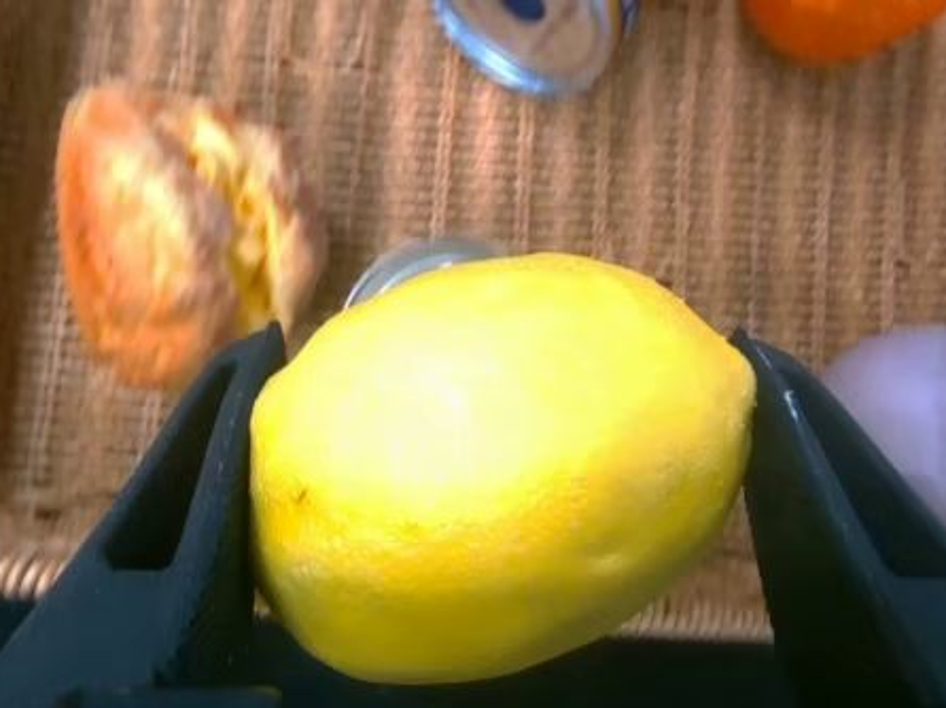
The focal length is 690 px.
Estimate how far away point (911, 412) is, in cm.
19.9
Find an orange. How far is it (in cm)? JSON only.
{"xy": [826, 32], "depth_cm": 21.3}
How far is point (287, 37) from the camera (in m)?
0.233
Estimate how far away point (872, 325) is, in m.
0.254
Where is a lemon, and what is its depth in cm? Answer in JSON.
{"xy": [501, 422], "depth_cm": 8.6}
